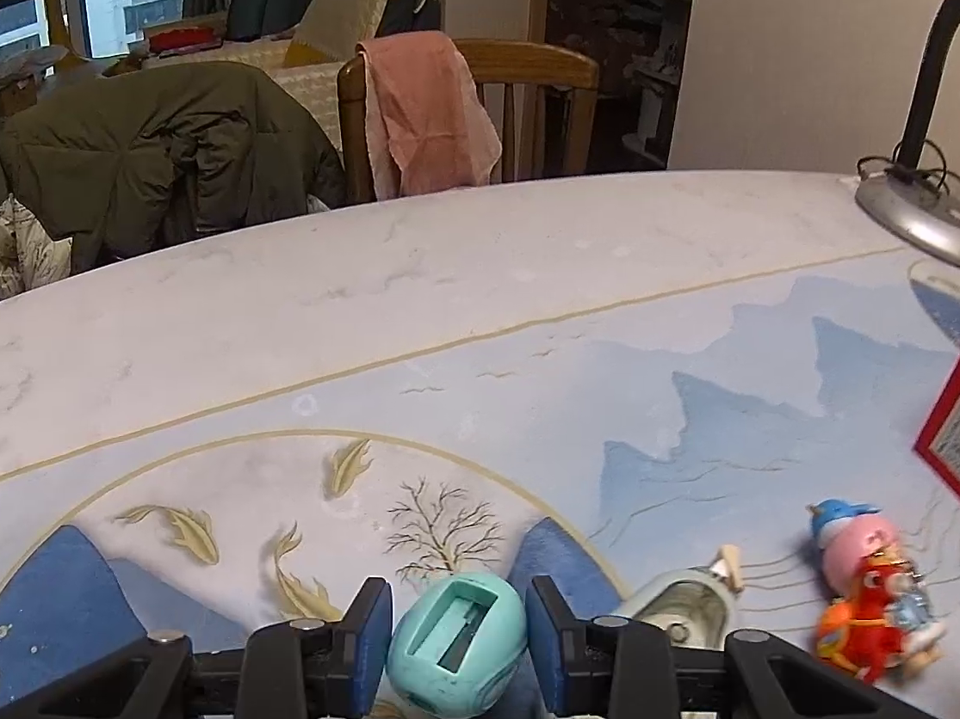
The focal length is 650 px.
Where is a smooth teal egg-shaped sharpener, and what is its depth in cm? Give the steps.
Location: (456, 648)
Opposite edges: (405, 614), (513, 671)
Size in the image = √((513 - 405)² + (671 - 614)²) = 122 px
Physical size ≈ 2.7 cm
Depth = focal length · physical size / size in the image = 650 · 2.7 / 122 = 14.4 cm
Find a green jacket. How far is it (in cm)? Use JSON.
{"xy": [136, 163], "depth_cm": 86.8}
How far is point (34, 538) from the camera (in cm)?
21.9
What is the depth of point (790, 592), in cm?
21.3
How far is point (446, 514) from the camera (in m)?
0.238
